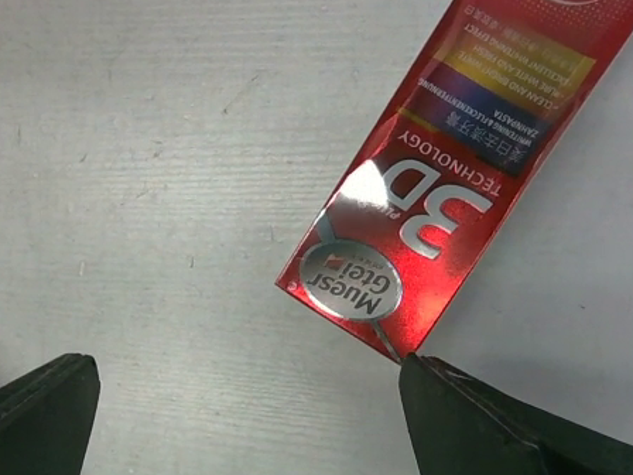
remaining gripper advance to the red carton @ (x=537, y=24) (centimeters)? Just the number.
9.8

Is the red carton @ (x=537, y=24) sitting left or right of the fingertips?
right

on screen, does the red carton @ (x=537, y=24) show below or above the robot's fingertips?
above

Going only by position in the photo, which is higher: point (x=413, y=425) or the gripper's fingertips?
the gripper's fingertips

